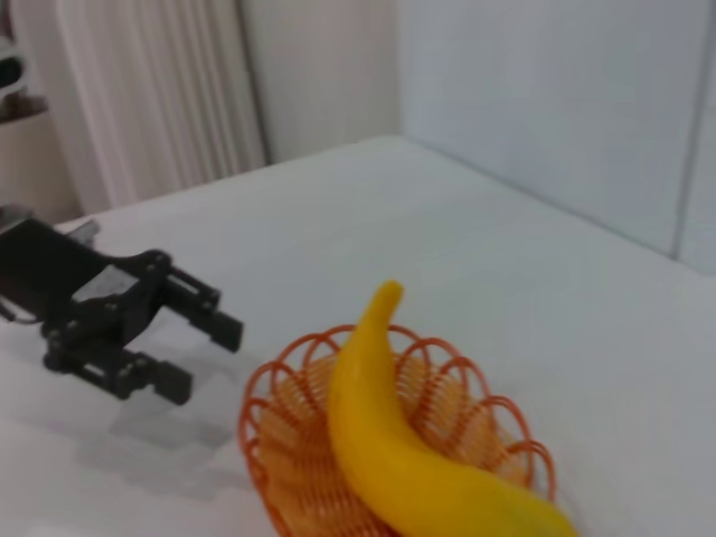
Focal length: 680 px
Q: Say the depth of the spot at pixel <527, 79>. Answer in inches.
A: ~22.7in.
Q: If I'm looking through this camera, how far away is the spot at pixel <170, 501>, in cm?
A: ~34.4cm.
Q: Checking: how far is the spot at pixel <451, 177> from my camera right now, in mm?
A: ~668mm.
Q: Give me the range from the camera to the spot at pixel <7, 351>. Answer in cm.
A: ~48.3cm.
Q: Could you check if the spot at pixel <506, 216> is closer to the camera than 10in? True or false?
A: False.
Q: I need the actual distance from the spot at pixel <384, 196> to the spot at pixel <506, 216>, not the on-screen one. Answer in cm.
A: ~12.4cm.
